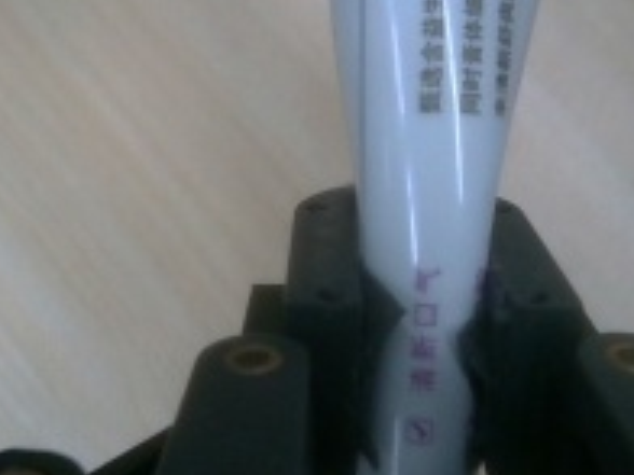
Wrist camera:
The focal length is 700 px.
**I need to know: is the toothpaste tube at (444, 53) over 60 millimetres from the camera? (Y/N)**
Y.

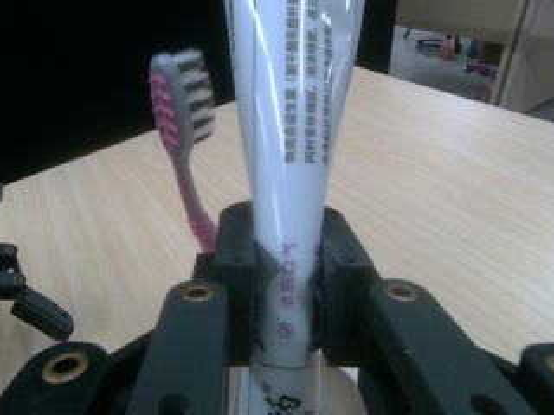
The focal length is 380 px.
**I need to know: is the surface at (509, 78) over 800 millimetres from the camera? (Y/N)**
Y.

